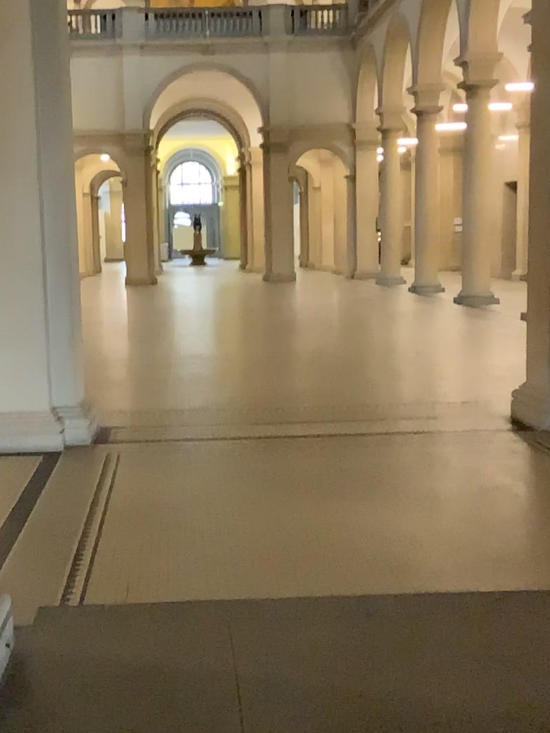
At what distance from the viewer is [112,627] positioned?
13.8 ft

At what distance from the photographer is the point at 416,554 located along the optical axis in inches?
196

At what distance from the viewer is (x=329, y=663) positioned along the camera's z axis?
12.8 ft

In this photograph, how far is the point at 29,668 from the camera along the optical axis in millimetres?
3853

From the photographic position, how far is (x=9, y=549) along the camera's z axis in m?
4.82

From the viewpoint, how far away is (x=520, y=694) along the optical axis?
11.9 feet

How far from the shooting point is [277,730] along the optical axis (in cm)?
336

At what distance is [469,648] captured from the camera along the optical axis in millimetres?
4019
